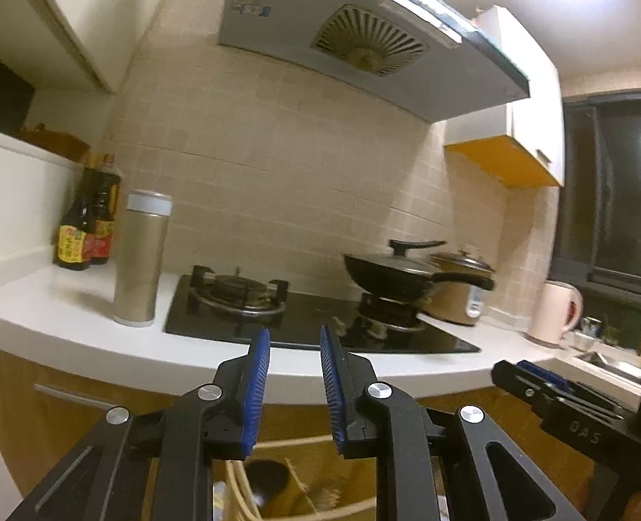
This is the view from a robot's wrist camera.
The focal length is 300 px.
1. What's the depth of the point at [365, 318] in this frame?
763 mm.
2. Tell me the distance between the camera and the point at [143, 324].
394 mm.
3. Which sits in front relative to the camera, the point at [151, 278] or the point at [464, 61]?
The point at [151, 278].
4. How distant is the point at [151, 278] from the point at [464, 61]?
927 mm.
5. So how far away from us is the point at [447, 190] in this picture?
1205 mm.
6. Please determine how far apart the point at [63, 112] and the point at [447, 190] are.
1472 mm.
